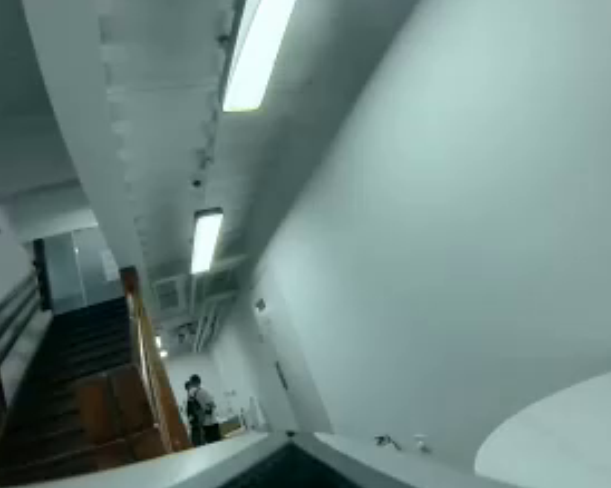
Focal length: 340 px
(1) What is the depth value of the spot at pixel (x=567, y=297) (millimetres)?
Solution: approx. 882 millimetres
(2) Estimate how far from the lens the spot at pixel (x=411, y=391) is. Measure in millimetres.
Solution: approx. 1617 millimetres
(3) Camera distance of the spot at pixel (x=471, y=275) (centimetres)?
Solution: approx. 119.3 centimetres
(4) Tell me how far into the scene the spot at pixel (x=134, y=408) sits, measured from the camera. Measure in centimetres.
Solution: approx. 69.1 centimetres
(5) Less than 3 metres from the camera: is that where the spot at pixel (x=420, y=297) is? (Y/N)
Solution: Y
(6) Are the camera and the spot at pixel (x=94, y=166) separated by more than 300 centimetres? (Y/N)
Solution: N
